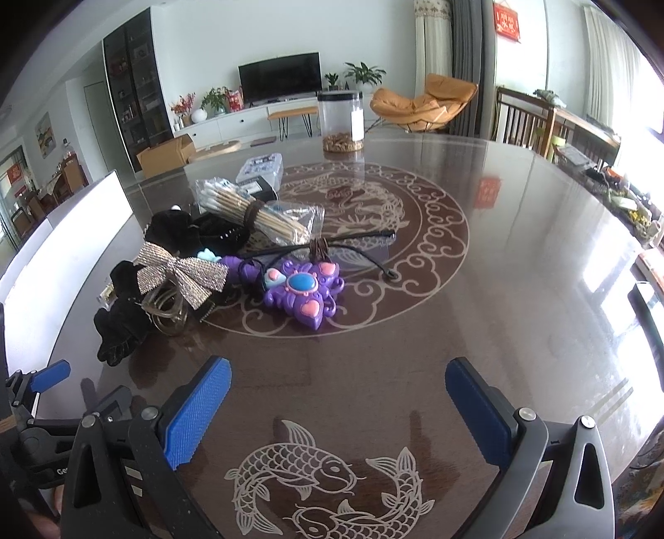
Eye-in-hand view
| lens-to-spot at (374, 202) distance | 28.2 centimetres |
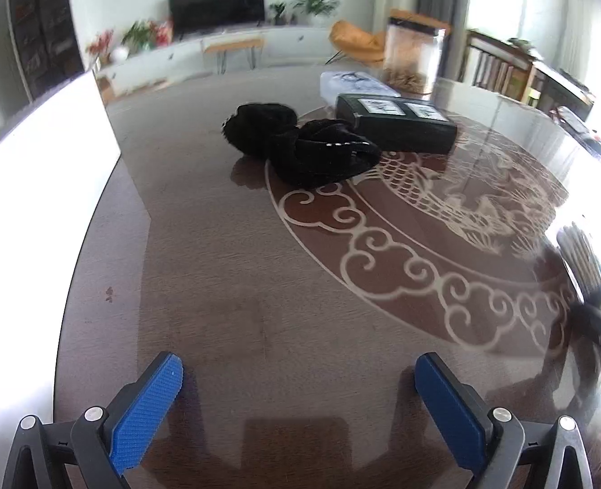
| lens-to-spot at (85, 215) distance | 15.7 centimetres |
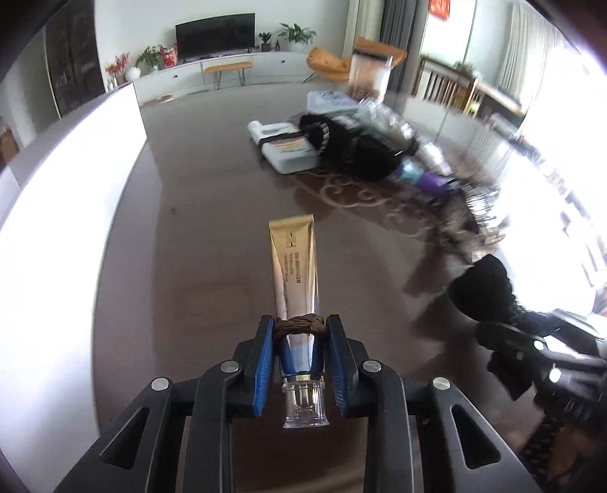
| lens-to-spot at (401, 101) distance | 43.0 centimetres |
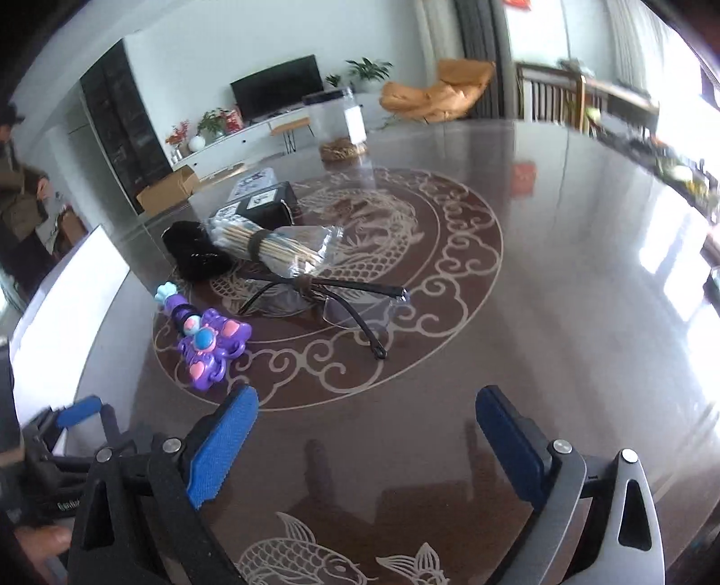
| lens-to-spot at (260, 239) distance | 21.0 centimetres |
